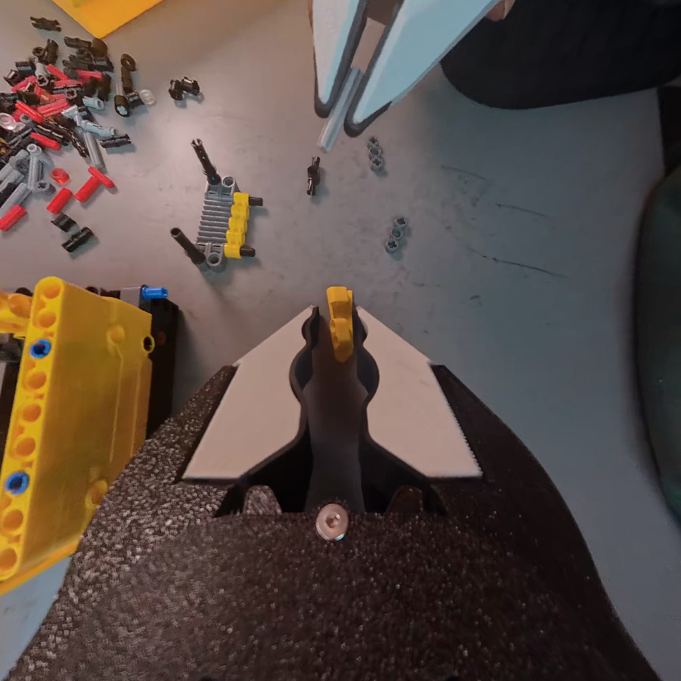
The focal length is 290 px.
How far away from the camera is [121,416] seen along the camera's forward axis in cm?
9.7

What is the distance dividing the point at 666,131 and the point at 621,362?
0.581 feet

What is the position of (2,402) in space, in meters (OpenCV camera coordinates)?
(-0.137, 0.025, 0.116)

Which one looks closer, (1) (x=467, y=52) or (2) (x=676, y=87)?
(1) (x=467, y=52)

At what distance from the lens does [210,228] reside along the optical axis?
157 millimetres

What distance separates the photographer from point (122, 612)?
0.04 m

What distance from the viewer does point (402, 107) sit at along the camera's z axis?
0.615 feet

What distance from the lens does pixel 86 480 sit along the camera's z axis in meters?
0.08

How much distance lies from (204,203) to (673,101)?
327mm

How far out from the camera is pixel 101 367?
0.293 feet

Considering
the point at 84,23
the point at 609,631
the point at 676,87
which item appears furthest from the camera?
the point at 676,87

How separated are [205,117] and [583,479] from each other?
29.5cm

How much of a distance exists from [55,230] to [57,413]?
144 mm

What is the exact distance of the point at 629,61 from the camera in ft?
0.60

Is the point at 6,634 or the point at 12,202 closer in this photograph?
the point at 6,634

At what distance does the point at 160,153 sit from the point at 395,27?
0.530 ft

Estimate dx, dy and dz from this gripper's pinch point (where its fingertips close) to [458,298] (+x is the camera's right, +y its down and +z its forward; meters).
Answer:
(0.066, -0.009, 0.008)

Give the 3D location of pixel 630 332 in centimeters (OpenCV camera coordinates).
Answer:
(16.2, -0.4, 15.9)

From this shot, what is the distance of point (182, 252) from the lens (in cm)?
16.0

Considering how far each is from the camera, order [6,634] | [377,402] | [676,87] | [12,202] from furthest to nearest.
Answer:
[676,87] > [12,202] > [6,634] > [377,402]

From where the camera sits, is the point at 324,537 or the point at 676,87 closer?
the point at 324,537

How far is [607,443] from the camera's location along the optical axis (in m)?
0.14

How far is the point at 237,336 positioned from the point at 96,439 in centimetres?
7.5

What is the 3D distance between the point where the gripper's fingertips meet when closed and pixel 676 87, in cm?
29.5

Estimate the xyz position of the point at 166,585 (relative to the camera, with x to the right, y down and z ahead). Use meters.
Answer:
(-0.027, 0.038, 0.044)

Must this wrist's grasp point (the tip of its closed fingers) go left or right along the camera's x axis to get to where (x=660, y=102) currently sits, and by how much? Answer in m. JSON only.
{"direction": "right", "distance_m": 0.224}

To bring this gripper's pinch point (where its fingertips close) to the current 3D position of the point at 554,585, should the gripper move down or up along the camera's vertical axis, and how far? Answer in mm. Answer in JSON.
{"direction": "down", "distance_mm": 55}
